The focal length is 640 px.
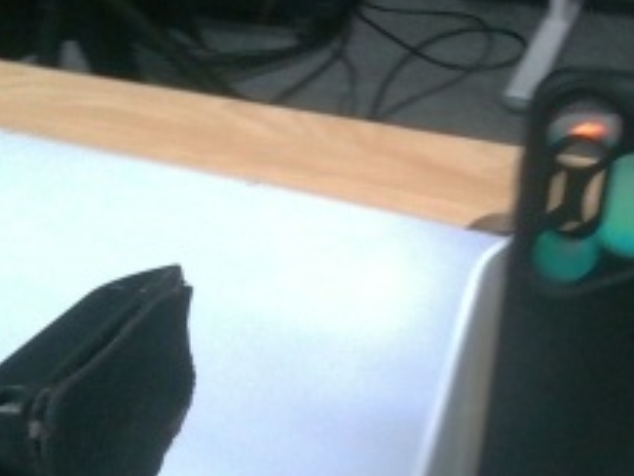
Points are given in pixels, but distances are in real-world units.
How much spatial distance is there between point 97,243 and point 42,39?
4.266 feet

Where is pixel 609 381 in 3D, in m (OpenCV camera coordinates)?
(0.091, 0.045, 0.186)

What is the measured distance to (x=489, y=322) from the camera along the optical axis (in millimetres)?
204

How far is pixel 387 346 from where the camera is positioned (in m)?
0.296

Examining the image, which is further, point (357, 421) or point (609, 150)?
point (357, 421)

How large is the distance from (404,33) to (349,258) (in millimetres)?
1484

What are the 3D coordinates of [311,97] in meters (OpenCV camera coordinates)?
(-0.008, -0.339, 1.573)

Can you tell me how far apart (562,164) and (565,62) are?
4.838ft

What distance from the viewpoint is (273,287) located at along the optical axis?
1.094 ft

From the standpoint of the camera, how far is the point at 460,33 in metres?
1.653

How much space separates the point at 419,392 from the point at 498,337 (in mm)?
83

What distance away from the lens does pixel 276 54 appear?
66.13 inches

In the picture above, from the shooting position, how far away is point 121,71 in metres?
1.636

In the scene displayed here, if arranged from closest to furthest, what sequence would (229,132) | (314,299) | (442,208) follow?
(314,299)
(442,208)
(229,132)

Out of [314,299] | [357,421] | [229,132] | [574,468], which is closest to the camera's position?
[574,468]

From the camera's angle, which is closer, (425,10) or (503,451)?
(503,451)

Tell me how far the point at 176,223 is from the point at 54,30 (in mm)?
1301

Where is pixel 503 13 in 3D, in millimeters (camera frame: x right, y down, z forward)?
(505, -605, 1680)

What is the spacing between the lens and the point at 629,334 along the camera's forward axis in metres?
0.179

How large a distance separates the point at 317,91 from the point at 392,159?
1.211 metres

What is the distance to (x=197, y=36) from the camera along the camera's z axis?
1555 mm

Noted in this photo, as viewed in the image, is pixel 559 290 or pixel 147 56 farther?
pixel 147 56

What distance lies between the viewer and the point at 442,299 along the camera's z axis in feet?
1.011
